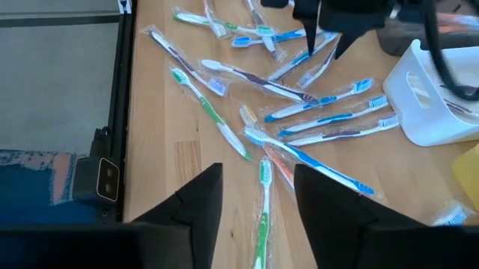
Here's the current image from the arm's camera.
The gripper is lined up with the green toothbrush at (180, 75) once it moves 3.9 in to the left and 0.3 in up.
The forward distance from the fingertips along the tool axis to the white bin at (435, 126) is 7.8 in.
Ignoring sideways offset, the green toothbrush at (180, 75) is ahead of the fingertips along the gripper's pointing direction by 11.0 in.
To line the gripper up with the white bin, it needs to move 9.5 in to the right.
